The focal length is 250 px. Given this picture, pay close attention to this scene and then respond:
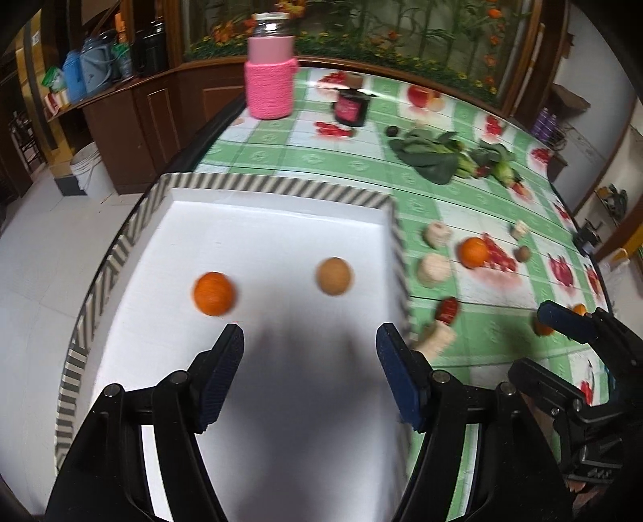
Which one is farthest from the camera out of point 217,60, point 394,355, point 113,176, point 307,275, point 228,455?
point 113,176

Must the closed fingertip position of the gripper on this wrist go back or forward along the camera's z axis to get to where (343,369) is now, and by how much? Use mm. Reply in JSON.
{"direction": "forward", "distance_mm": 25}

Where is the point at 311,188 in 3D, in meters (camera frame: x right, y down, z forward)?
(0.002, -0.066, 0.210)

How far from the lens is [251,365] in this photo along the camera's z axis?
0.152 meters

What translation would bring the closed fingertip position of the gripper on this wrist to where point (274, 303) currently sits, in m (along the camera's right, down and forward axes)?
(-0.026, -0.005, 0.048)

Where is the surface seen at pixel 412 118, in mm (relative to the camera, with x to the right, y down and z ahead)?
(213, -302, 419)

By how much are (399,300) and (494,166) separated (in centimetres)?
37.8

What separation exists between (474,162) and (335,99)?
11.82 inches

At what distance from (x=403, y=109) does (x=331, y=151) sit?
0.890ft

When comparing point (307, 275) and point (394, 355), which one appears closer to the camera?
point (394, 355)

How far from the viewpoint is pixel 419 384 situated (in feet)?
0.226

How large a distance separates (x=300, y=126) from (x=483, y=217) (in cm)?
29.9

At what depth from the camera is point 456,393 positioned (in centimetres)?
6.2

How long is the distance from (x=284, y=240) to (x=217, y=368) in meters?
0.145

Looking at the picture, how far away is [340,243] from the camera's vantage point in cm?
21.5

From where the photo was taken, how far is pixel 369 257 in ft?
0.687

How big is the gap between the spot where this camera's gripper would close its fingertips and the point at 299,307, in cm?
4.9

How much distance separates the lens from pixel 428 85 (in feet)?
2.785

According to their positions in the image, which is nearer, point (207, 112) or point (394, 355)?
point (394, 355)

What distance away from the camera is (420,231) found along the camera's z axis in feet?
0.779

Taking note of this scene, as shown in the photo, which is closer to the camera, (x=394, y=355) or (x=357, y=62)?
(x=394, y=355)

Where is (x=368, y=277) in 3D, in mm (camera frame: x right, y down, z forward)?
(48, 11, 198)

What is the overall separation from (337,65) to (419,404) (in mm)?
1164

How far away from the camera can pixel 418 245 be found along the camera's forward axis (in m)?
0.227

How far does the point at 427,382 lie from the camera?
0.070m

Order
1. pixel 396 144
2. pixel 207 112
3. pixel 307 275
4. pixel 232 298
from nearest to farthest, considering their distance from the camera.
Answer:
1. pixel 232 298
2. pixel 307 275
3. pixel 396 144
4. pixel 207 112

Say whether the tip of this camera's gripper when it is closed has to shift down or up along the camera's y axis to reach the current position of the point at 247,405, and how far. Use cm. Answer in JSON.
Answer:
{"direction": "down", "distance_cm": 5.6}
